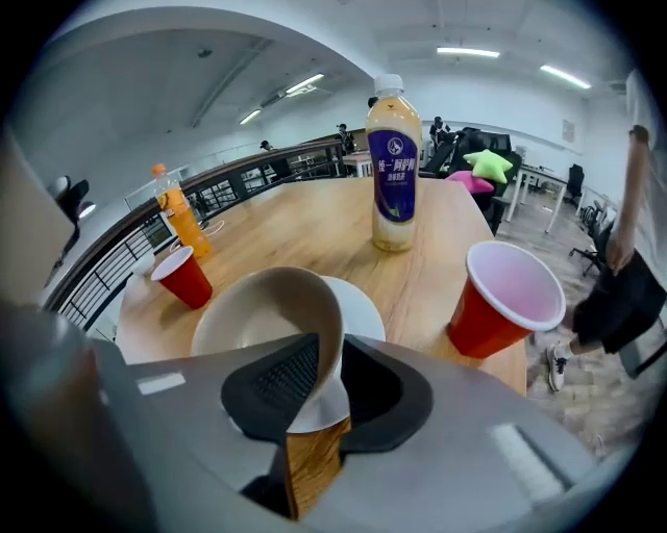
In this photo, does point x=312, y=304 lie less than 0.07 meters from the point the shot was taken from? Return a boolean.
False
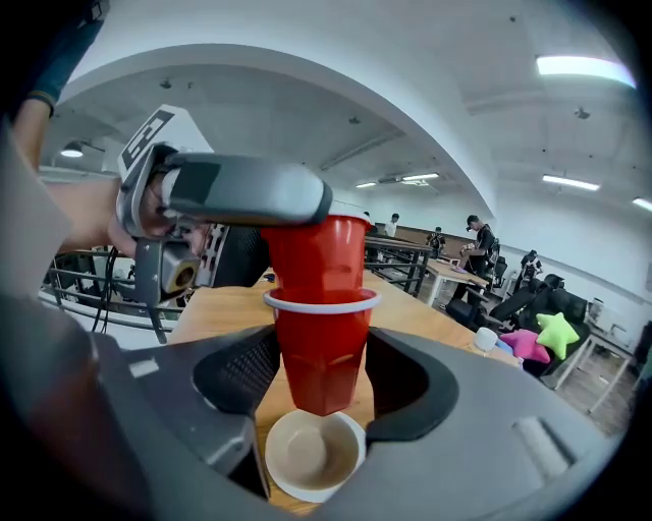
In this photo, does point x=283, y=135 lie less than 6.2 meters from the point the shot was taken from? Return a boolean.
True
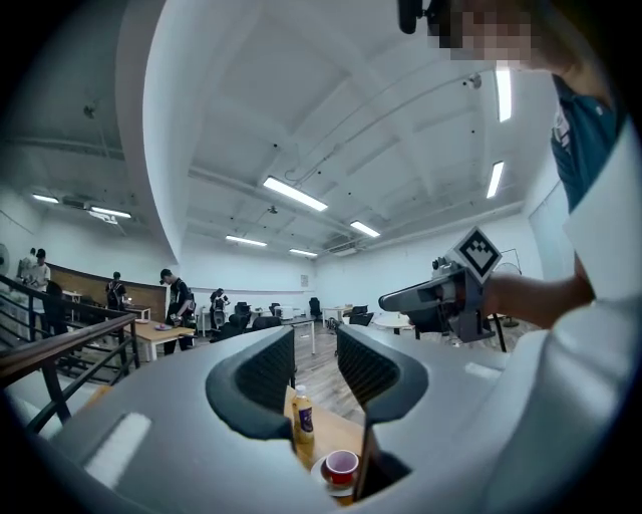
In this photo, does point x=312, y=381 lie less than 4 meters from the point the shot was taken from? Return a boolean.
True
